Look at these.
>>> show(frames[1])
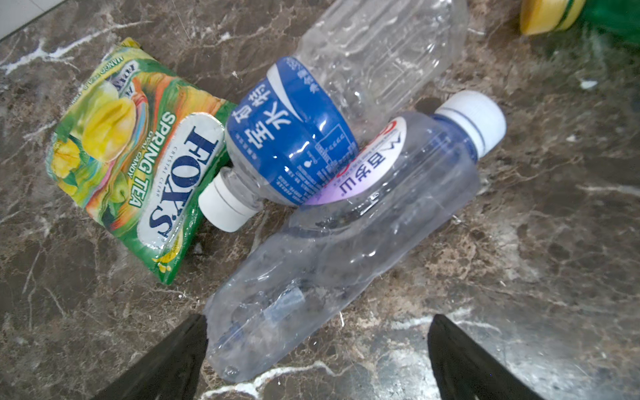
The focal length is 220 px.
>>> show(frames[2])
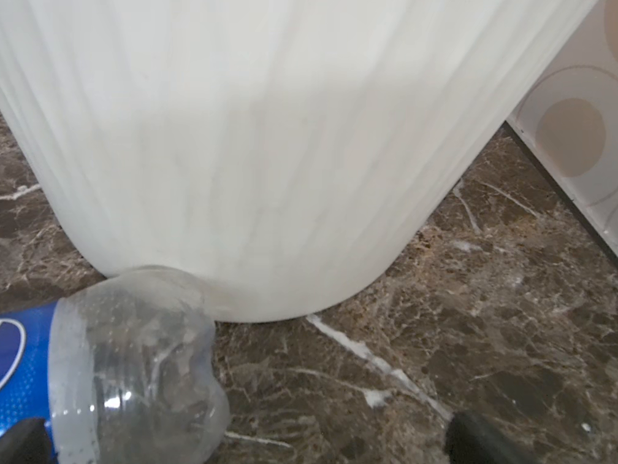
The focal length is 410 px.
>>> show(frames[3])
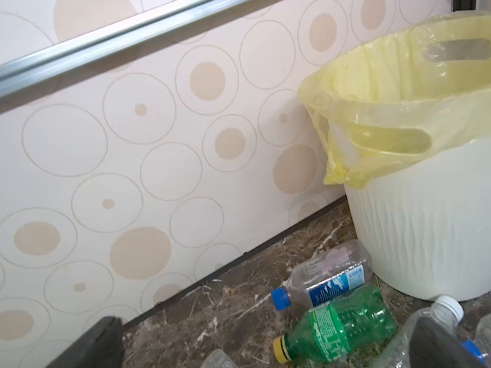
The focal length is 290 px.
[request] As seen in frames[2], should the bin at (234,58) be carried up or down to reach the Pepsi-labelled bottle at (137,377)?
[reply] down
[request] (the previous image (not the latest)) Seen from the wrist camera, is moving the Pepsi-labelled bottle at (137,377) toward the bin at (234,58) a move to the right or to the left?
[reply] right
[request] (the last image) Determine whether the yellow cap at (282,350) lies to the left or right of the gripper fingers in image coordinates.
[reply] right
